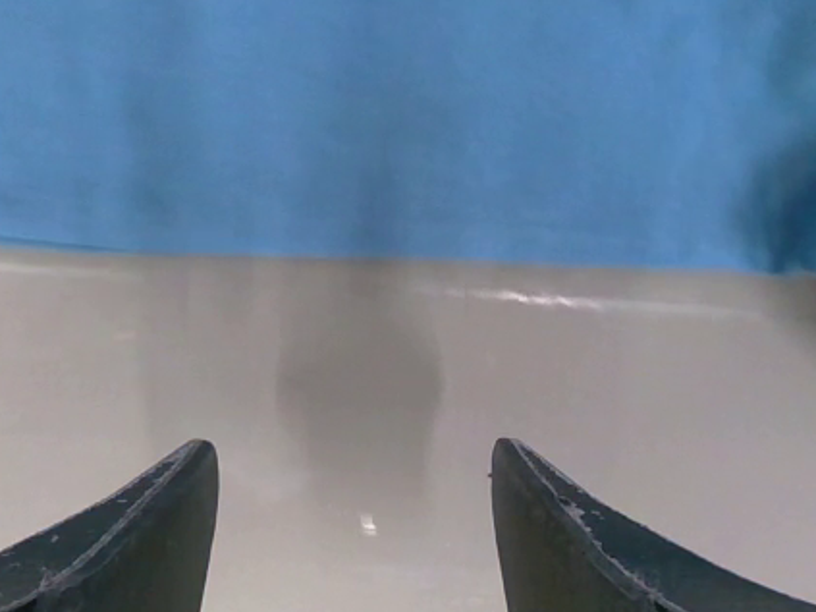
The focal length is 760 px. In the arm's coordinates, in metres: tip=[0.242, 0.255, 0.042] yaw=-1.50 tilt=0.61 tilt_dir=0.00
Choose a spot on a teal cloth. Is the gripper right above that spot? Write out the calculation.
Teal cloth: at (579, 74)
Going straight down, the gripper lands at: (348, 402)
Offset right in the image ~ 0.047 m
Offset up in the image ~ 0.074 m
Image right, in the arm's axes = (cos(yaw), sin(yaw)) = (cos(-1.50), sin(-1.50)) = (0.071, -0.997)
Image up, in the arm's axes = (-sin(yaw), cos(yaw)) = (0.997, 0.071)
Move = offset right * image right + offset up * image up = 0.047 * (0.071, -0.997) + 0.074 * (0.997, 0.071) = (0.077, -0.042) m
Target = tip + move = (0.242, 0.255) + (0.077, -0.042) = (0.319, 0.213) m
Length of the move = sqrt(0.077**2 + (-0.042)**2) = 0.088 m
Lined up (within 0.02 m)? 0.088 >= 0.02, so no
